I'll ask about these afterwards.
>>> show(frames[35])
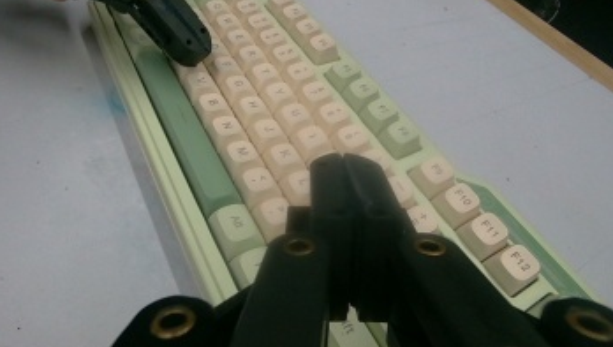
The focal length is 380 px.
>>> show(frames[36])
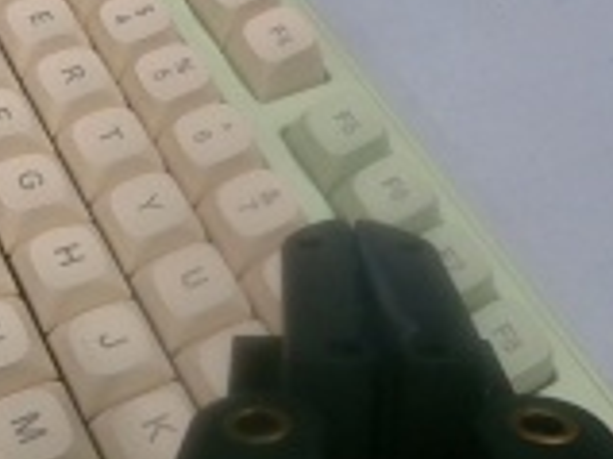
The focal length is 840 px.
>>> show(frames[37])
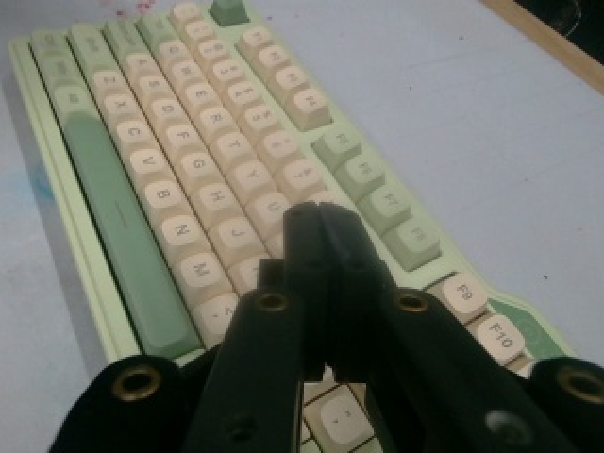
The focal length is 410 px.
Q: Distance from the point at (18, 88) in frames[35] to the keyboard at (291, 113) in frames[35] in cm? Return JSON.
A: {"answer_cm": 16.4}
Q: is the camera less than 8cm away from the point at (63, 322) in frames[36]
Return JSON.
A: {"answer": false}
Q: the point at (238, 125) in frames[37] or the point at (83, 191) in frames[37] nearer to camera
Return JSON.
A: {"answer": "point at (83, 191) in frames[37]"}
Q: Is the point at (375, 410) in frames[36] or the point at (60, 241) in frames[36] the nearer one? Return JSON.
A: {"answer": "point at (375, 410) in frames[36]"}
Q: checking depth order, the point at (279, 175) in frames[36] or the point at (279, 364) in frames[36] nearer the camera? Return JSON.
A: {"answer": "point at (279, 364) in frames[36]"}
